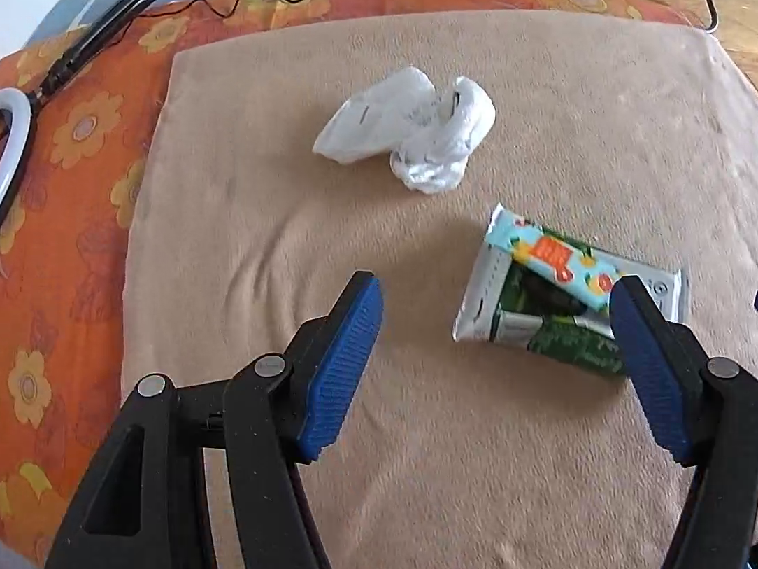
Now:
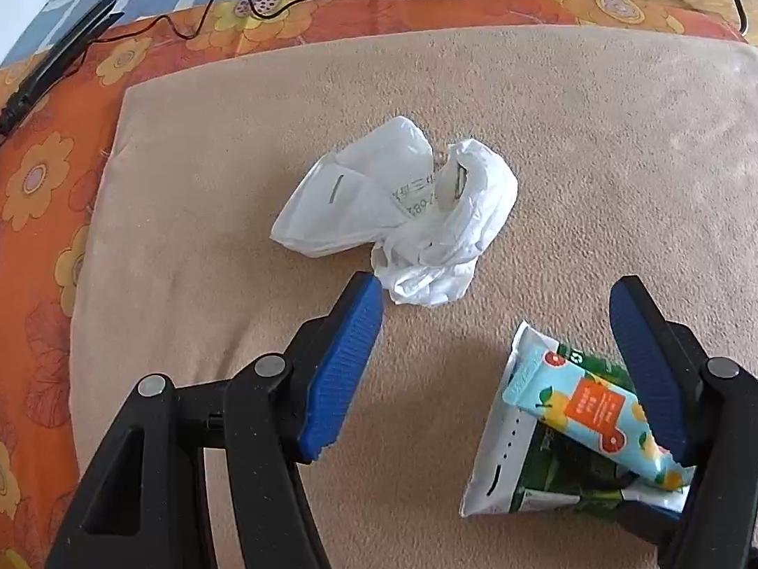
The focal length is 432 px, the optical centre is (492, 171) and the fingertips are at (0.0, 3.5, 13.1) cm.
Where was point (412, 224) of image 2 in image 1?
[421, 132]
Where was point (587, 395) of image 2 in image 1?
[545, 246]
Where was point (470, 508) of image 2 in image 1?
[460, 331]
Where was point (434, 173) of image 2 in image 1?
[436, 99]
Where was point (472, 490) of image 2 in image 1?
[462, 317]
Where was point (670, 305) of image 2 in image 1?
[613, 207]
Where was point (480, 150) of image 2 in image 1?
[469, 82]
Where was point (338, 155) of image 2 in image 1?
[364, 93]
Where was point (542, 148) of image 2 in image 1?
[515, 96]
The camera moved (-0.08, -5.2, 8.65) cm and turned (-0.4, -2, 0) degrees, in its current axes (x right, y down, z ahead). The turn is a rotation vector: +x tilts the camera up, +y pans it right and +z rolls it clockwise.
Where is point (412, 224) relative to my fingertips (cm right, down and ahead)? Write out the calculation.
Same point in image 1: (421, 132)
Lens distortion: small
With the camera's turn undone = (421, 132) rotated by (0.4, 2, 0) degrees = (436, 129)
Disparity in y = 129 - 224 = -95 px
Pixels from centre = 129 - 171 = -42 px
Depth = (focal length × move down - pixels from centre × move ahead) / disparity = (432 × (-5.2) - (-42) × 8.65) / (-95) = (-2246.4 - (-363.3)) / (-95) = -1883.1 / (-95) = 19.8 cm
Right of the camera = (x - centre x) × depth / focal length = (412 - 492) × 19.8 / 432 = -3.7 cm
Down from the camera = (y - centre y) × depth / focal length = (224 - 171) × 19.8 / 432 = 2.4 cm
Offset = (right, down, depth) - fingertips = (-3.7, 2.4, 19.8) - (0.0, 3.5, 13.1) = (-3.7, -1.1, 6.7) cm
Between the fingers? no
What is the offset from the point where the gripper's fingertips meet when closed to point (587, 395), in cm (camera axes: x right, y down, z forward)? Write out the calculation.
Same point in image 1: (545, 246)
Lens distortion: too large to triangulate
Depth ≈ 16.0 cm
Right of the camera ≈ 4.0 cm
Down from the camera ≈ 9.3 cm
Offset = (right, down, depth) - fingertips = (4.0, 9.3, 16.0) - (0.0, 3.5, 13.1) = (4.0, 5.8, 2.9) cm
Between the fingers? no
